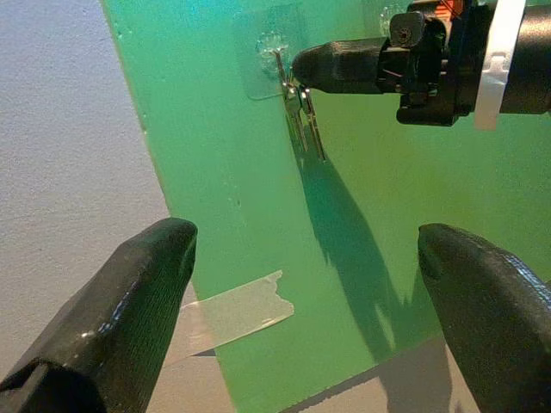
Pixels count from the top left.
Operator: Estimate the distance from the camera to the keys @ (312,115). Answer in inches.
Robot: Approximately 9.7 inches.
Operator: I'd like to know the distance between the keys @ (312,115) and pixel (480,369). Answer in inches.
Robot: Approximately 7.9 inches.
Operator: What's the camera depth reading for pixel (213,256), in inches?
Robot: Approximately 10.0 inches.
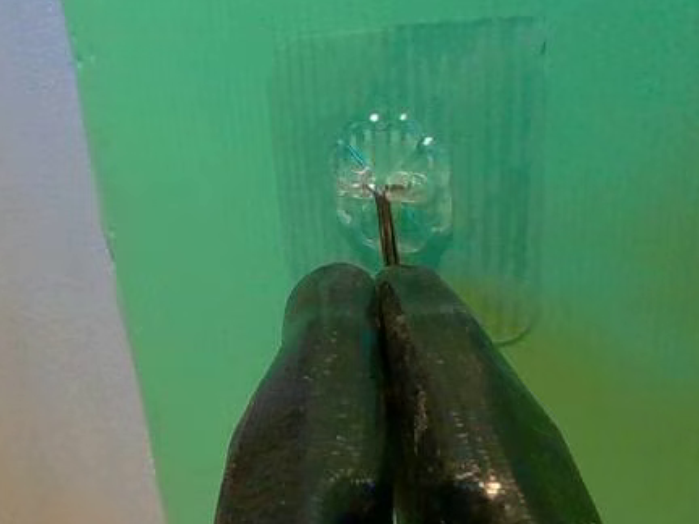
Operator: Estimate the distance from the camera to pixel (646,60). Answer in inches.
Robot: Approximately 3.7 inches.
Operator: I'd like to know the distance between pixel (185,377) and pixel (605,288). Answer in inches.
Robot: Approximately 5.0 inches.
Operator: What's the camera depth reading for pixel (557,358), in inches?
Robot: Approximately 4.6 inches.
